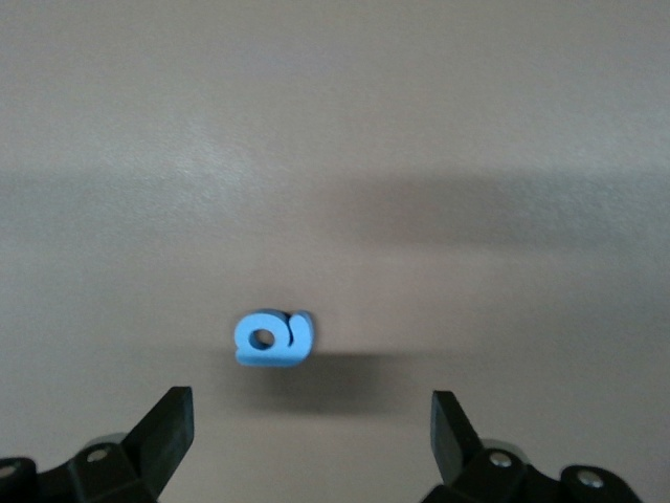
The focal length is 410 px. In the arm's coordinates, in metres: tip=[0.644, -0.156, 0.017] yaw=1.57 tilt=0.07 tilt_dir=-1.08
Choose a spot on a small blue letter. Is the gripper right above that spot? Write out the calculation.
Small blue letter: pixel (294, 332)
Going straight down, the gripper lands at: (319, 384)
Error right in the image ≈ -0.010 m
Error up in the image ≈ 0.027 m
Image right, in the arm's axes = (cos(yaw), sin(yaw)) = (cos(1.57), sin(1.57)) = (0.001, 1.000)
Image up, in the arm's axes = (-sin(yaw), cos(yaw)) = (-1.000, 0.001)
Move = error right × image right + error up × image up = -0.010 × (0.001, 1.000) + 0.027 × (-1.000, 0.001) = (-0.027, -0.010) m
New position = tip + move = (0.644, -0.156) + (-0.027, -0.010) = (0.617, -0.166) m
Length of the move = √((-0.027)² + (-0.010)²) = 0.029 m
Lined up (within 0.02 m)? 0.029 ≥ 0.02, so no
